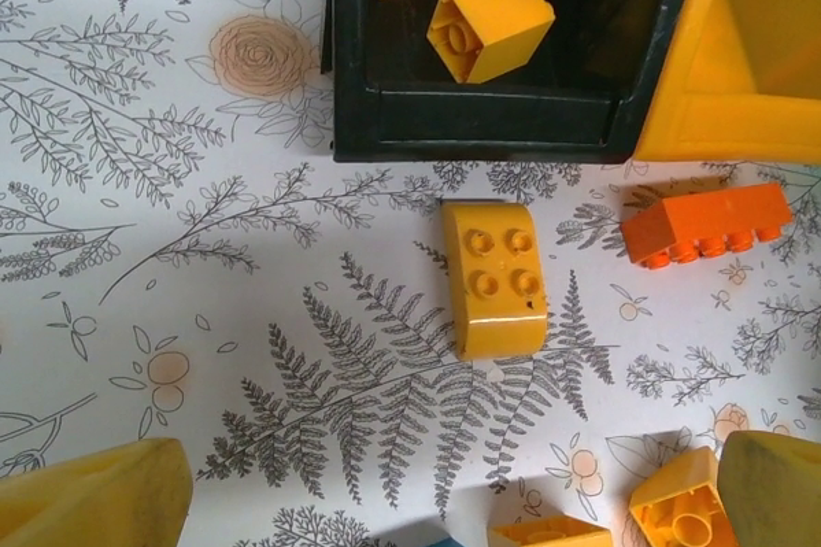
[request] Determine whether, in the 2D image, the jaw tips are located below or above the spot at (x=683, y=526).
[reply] above
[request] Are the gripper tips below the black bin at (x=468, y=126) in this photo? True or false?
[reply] true
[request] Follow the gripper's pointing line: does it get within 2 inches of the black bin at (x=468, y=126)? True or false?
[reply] true
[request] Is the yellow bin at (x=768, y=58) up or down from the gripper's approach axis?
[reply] up
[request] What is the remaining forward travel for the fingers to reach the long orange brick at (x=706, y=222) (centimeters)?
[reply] 13.3 centimeters
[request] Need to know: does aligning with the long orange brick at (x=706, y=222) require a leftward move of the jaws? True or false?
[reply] false
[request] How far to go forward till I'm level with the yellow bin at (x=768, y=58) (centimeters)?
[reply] 23.4 centimeters
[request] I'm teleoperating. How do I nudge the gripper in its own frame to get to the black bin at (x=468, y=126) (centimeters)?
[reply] right: 0.7 centimeters, up: 3.2 centimeters, forward: 12.7 centimeters
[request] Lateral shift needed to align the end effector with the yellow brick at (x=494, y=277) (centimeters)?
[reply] right: 1.6 centimeters
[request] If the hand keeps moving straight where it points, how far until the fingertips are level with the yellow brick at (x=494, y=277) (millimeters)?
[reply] 103 millimeters
